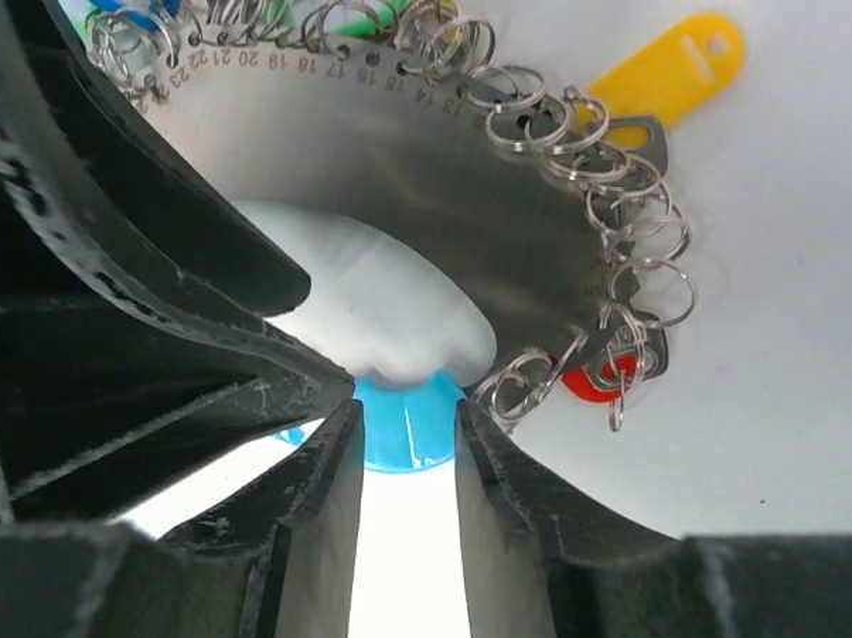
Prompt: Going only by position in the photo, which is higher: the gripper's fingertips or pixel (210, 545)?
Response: In the photo, the gripper's fingertips appear higher than pixel (210, 545).

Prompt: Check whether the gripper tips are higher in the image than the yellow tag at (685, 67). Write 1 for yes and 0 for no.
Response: 0.

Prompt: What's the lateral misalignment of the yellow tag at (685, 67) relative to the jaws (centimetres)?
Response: Estimate: 7.9 cm to the right.

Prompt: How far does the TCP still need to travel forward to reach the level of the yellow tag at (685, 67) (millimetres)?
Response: Close to 86 mm.

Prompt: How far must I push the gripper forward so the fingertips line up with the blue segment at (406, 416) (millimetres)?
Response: Roughly 18 mm ahead of the tips.

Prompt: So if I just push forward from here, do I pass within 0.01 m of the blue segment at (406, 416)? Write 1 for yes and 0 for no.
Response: 0

